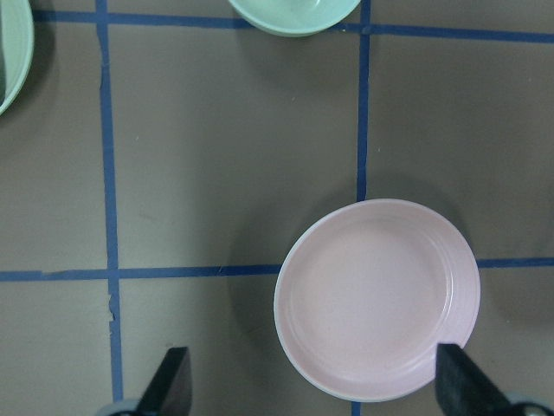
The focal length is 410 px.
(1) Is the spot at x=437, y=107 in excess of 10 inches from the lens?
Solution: Yes
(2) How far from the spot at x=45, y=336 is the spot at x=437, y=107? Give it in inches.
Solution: 17.8
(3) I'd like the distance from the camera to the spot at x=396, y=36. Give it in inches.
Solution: 15.6
